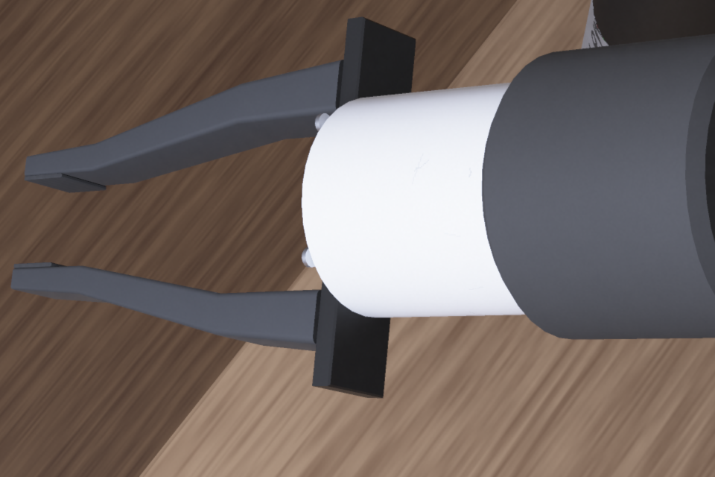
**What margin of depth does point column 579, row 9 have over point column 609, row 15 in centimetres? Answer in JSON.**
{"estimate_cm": 15.1}

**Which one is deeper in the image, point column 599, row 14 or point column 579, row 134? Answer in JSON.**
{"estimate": "point column 599, row 14"}

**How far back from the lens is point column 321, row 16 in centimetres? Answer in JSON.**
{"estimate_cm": 163.3}

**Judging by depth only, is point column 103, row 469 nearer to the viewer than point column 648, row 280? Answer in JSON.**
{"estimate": false}

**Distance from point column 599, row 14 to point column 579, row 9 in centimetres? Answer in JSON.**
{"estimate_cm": 14.1}

